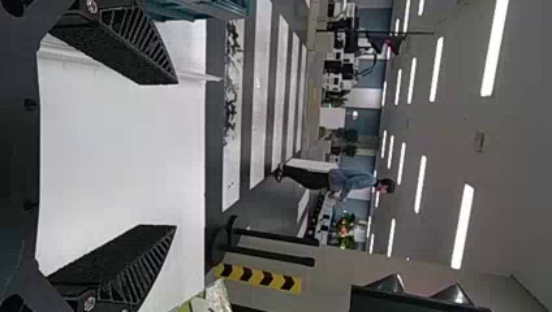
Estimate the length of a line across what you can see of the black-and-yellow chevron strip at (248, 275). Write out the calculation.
Physical size ≈ 77.4 cm
Endpoints: (215, 269), (301, 286)
Size in pixels = √((301 - 215)² + (286 - 269)²) = 88 px
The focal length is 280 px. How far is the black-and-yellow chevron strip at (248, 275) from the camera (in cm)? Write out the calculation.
Distance from the camera = focal length · physical size / size in pixels = 280 · 77.4 / 88 = 246.3 cm
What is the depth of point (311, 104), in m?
7.138
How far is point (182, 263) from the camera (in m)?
0.614
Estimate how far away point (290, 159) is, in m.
5.502
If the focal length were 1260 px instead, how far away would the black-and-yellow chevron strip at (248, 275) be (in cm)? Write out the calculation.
Distance from the camera = focal length · physical size / size in pixels = 1260 · 77.4 / 88 = 1108.2 cm
